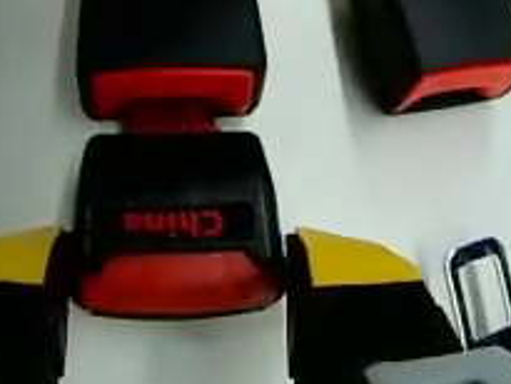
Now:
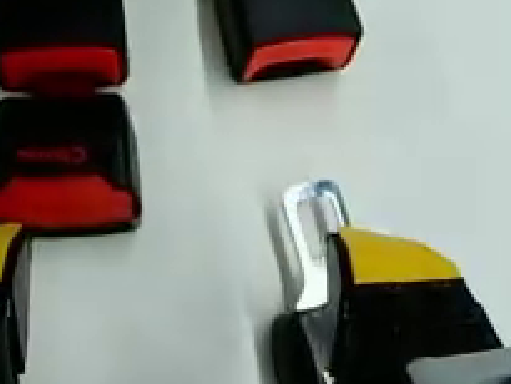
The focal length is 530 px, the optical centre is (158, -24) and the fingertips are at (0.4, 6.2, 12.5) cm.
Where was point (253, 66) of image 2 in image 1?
[412, 95]
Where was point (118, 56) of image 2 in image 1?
[254, 81]
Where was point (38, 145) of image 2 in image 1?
[151, 206]
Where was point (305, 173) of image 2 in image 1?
[464, 228]
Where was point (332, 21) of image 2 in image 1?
[506, 43]
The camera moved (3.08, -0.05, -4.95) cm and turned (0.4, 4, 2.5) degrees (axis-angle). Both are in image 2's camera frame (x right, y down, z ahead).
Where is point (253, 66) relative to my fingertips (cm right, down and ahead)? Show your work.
Match in image 1: (412, 95)
Lens distortion: too large to triangulate
Depth ≈ 19.6 cm
Right of the camera = (x − centre x) × depth / focal length = (253 − 158) × 19.6 / 530 = 3.5 cm
Down from the camera = (y − centre y) × depth / focal length = (66 − (-24)) × 19.6 / 530 = 3.3 cm
Offset = (right, down, depth) − fingertips = (3.5, 3.3, 19.6) − (0.4, 6.2, 12.5) = (3.1, -2.9, 7.1) cm
Between the fingers? no
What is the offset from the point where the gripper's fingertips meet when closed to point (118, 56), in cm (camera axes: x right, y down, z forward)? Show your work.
Match in image 1: (254, 81)
Lens distortion: small
Corrected for the turn = (254, 81) rotated by (-0.4, -4, -2.5) degrees = (221, 80)
Shift in x = 221 − 118 = 103 px
Pixels from centre = 221 − 158 = 63 px
Depth = (focal length × move right − pixels from centre × move ahead) / shift = (530 × 3.08 − 63 × (-4.95)) / 103 = (1632.4 − (-311.85)) / 103 = 1944.25 / 103 = 18.9 cm
Right of the camera = (x − centre x) × depth / focal length = (118 − 158) × 18.9 / 530 = -1.4 cm
Down from the camera = (y − centre y) × depth / focal length = (56 − (-24)) × 18.9 / 530 = 2.9 cm
Offset = (right, down, depth) − fingertips = (-1.4, 2.9, 18.9) − (0.4, 6.2, 12.5) = (-1.8, -3.3, 6.4) cm
Between the fingers? no
